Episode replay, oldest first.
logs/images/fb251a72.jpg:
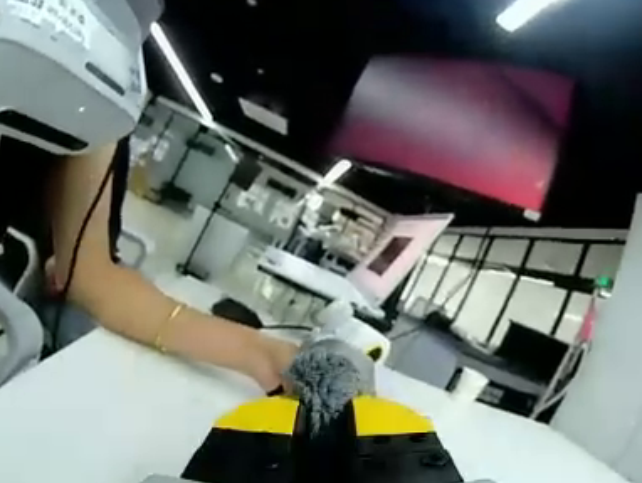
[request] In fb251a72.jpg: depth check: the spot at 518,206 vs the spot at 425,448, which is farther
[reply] the spot at 518,206
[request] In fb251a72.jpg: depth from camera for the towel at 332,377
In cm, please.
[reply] 11.3 centimeters
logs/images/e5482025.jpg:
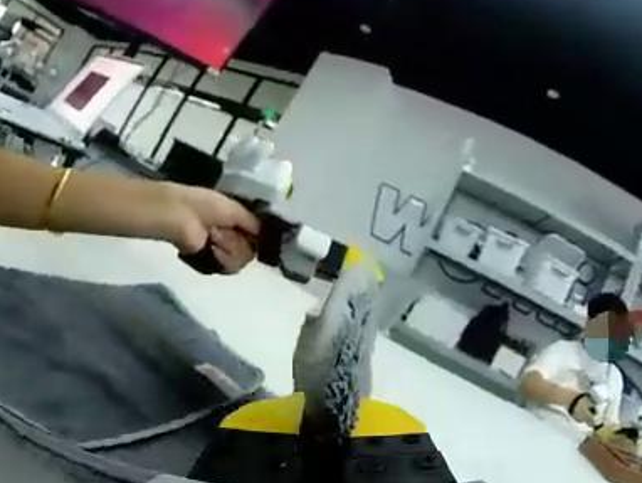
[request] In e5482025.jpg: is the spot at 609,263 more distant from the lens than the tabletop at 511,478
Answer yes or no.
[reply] yes
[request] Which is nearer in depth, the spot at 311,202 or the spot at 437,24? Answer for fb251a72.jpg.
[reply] the spot at 437,24
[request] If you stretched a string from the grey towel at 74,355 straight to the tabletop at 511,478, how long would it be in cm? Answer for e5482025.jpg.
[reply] 61.6 centimeters
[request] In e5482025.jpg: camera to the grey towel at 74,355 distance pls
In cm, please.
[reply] 24.2 centimeters
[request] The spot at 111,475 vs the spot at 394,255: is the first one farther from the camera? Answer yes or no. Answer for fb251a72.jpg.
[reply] no
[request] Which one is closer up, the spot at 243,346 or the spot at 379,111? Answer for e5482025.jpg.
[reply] the spot at 243,346
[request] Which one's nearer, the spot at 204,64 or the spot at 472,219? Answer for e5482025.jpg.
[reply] the spot at 204,64
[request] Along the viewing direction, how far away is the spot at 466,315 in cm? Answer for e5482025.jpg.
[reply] 238.4 centimeters
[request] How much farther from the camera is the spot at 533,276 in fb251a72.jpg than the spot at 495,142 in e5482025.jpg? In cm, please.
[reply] 107.4 centimeters
